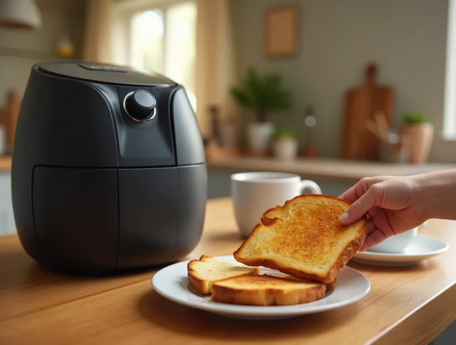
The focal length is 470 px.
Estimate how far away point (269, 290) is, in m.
0.477
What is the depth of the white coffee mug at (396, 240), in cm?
73.8
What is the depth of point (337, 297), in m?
0.489
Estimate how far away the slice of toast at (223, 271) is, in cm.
57.1
